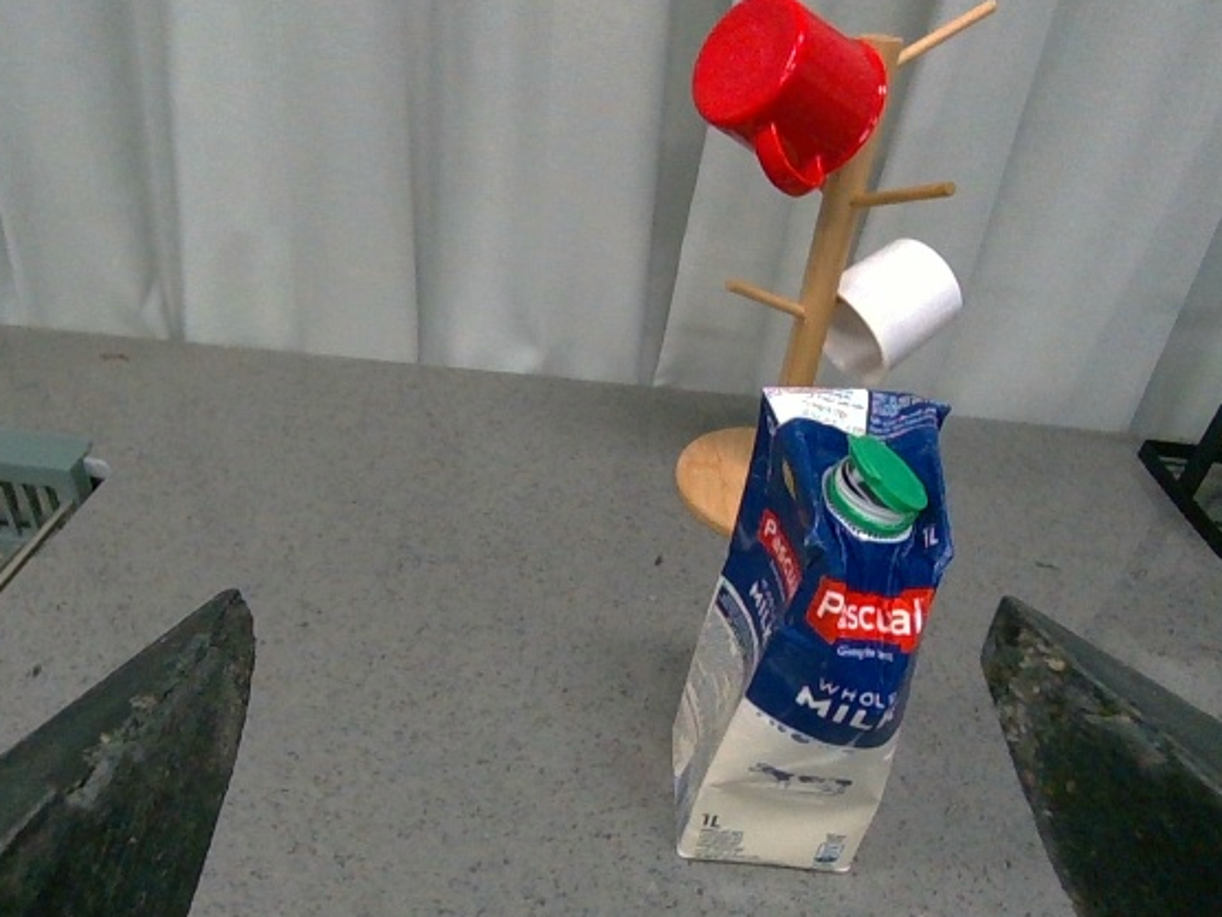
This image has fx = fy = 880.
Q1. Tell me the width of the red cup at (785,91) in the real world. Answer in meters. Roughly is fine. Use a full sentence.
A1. To fit around the red cup at (785,91), the fingers should spread 0.09 meters.

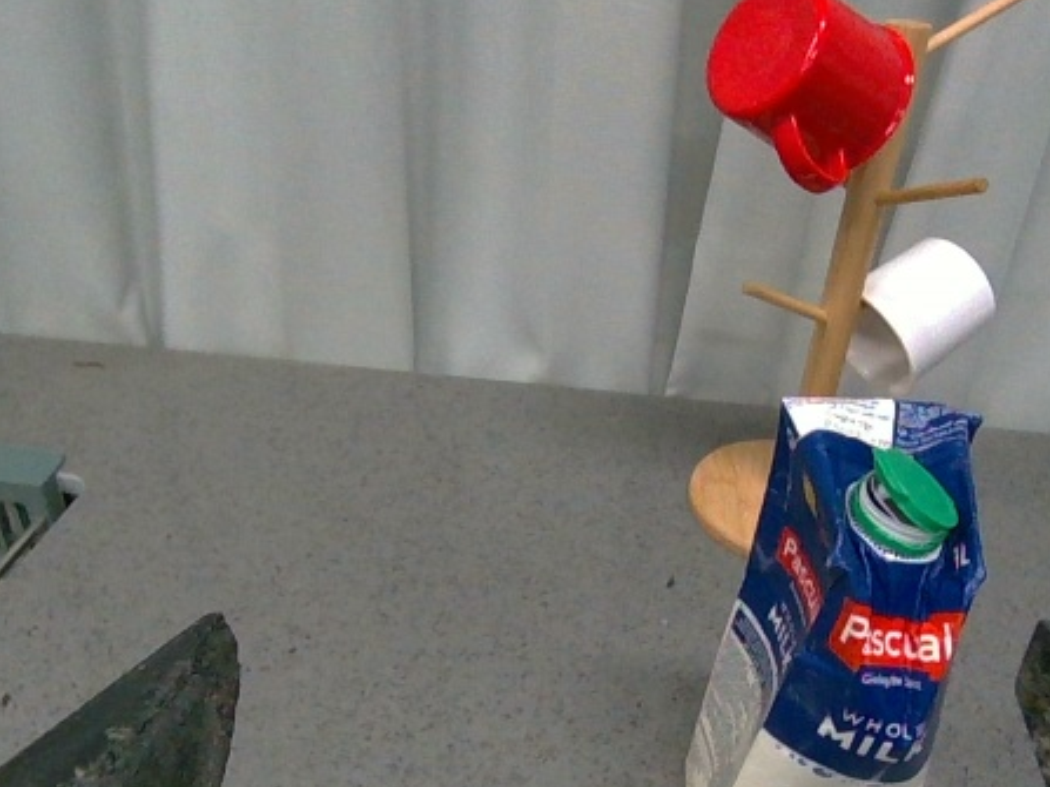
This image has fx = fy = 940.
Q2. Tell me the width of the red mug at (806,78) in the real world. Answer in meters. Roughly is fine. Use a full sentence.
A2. To fit around the red mug at (806,78), the fingers should spread 0.09 meters.

